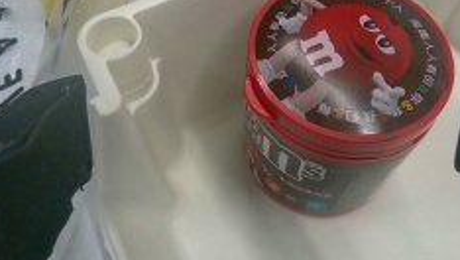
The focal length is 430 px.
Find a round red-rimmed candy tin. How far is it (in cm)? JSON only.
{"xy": [352, 67], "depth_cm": 12.7}
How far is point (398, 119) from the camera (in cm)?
12.0
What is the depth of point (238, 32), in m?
0.17
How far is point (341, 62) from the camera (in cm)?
12.8
